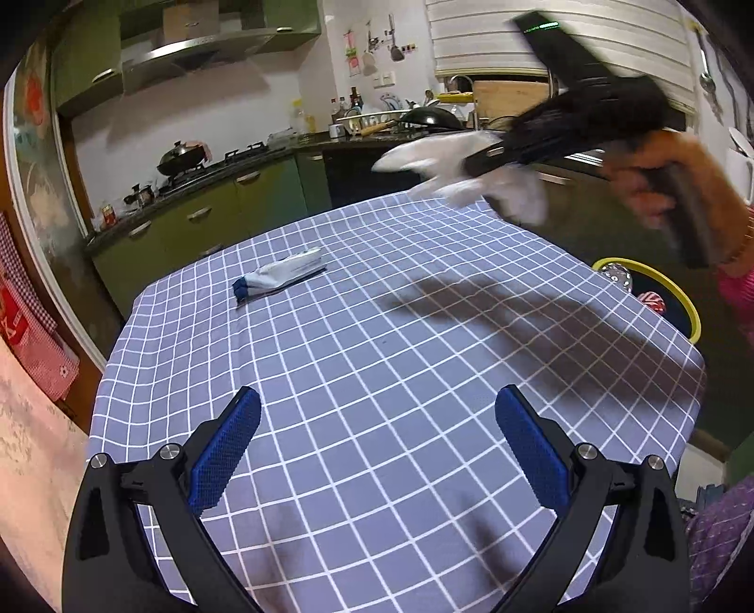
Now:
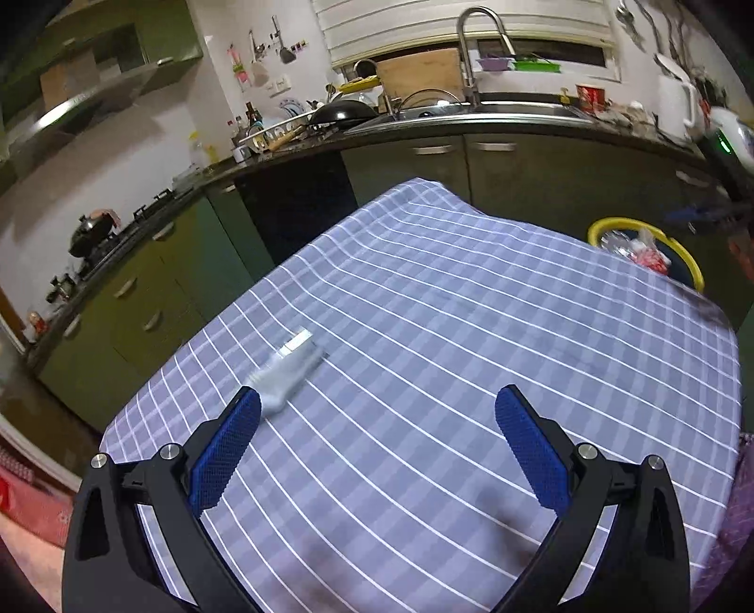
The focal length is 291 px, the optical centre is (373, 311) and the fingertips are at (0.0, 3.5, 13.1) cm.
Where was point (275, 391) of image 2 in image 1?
[278, 278]
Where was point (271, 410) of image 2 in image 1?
[269, 289]
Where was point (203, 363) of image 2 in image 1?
[226, 263]
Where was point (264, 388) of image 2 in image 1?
[269, 274]
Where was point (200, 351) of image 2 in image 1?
[227, 255]
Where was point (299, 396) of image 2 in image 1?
[295, 289]
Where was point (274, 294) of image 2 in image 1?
[309, 228]
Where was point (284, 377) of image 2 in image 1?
[288, 271]
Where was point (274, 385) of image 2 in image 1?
[278, 274]
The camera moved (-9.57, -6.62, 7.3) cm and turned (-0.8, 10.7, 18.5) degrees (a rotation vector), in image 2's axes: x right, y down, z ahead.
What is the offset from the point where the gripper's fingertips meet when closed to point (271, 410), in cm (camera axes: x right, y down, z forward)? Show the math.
Match in image 1: (269, 289)
Lens distortion: too large to triangulate
Estimated depth ≈ 23.8 cm
Right of the camera ≈ -9.2 cm
Down from the camera ≈ 8.8 cm
Offset = (right, down, depth) - fingertips = (-9.2, 8.8, 23.8) - (0.0, 3.5, 13.1) = (-9.2, 5.3, 10.7) cm
If I closed now, would that point be between the fingertips? no
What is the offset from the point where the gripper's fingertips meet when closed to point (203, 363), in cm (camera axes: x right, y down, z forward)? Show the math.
Match in image 1: (226, 263)
Lens distortion: too large to triangulate
Estimated depth ≈ 29.0 cm
Right of the camera ≈ -19.7 cm
Down from the camera ≈ 6.0 cm
Offset = (right, down, depth) - fingertips = (-19.7, 6.0, 29.0) - (0.0, 3.5, 13.1) = (-19.7, 2.5, 15.9) cm
If I closed now, would that point be between the fingertips? no
